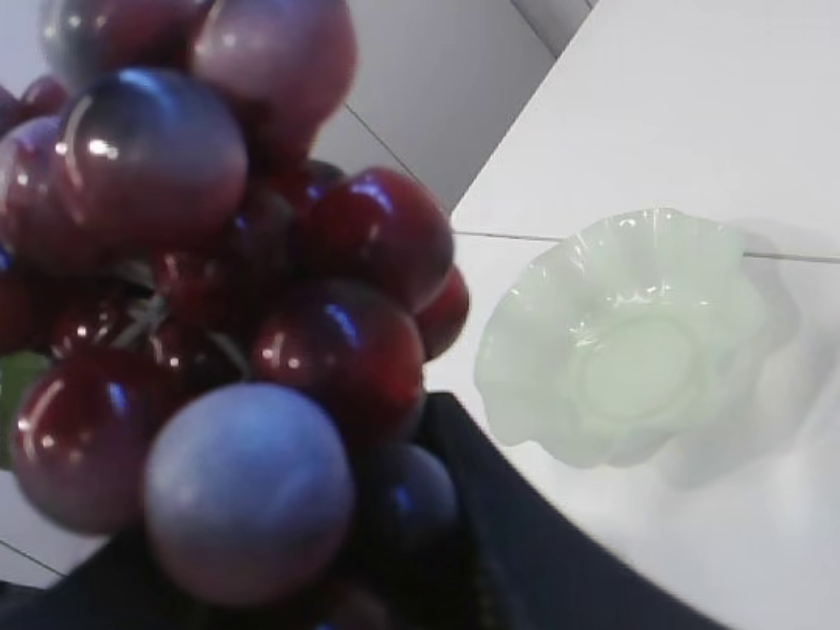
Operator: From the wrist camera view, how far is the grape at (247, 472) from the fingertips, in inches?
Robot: 2.2
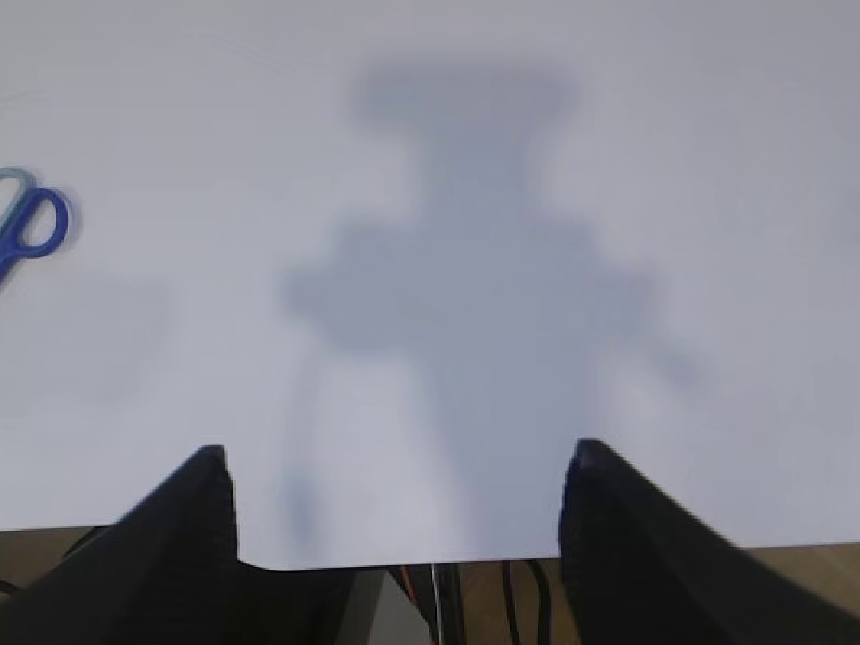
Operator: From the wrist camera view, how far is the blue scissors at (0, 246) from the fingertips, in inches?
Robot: 11.7
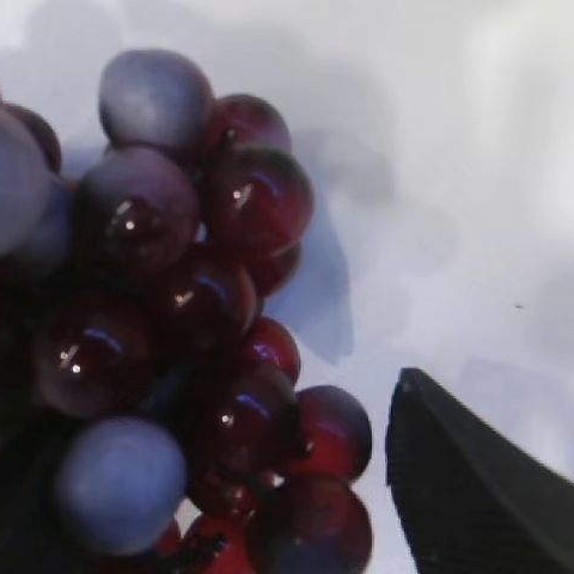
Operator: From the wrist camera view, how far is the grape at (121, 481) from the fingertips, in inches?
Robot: 1.9
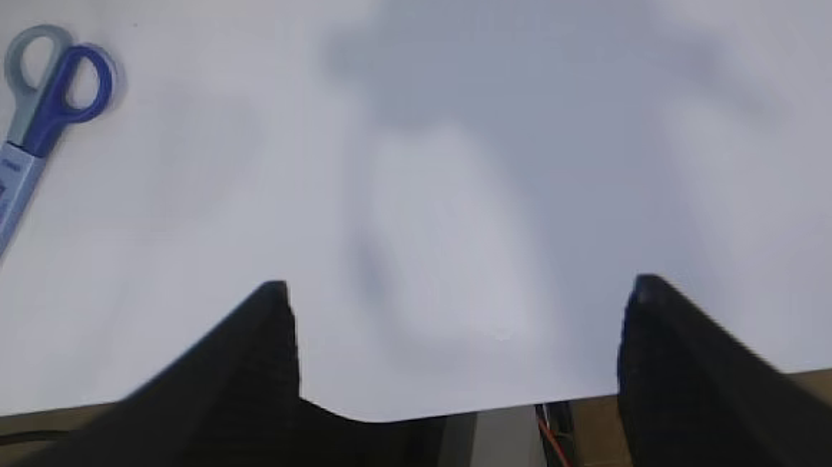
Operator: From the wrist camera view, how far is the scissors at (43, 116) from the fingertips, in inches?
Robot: 10.8
